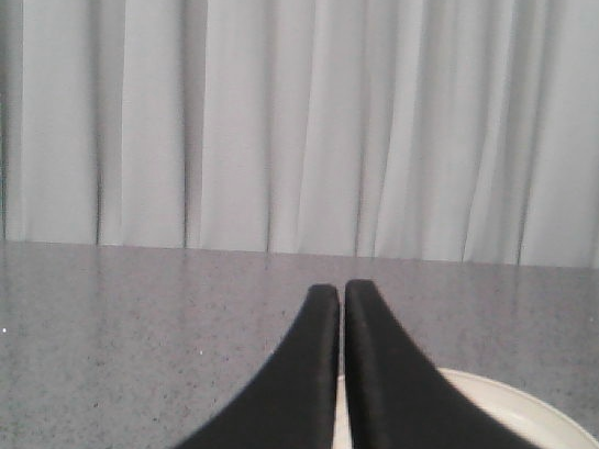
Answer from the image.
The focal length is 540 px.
Looking through the gripper camera, what's the vertical distance between the gripper's aim line and the white plate at column 529, row 416, in cm? Roughly is fine. Just the number. Count down as positive.
Answer: 21
After going 11 cm forward, am I still short of the white plate at column 529, row 416?
Answer: Yep
State whether the white plate at column 529, row 416 appears left or right of the gripper.
Answer: right
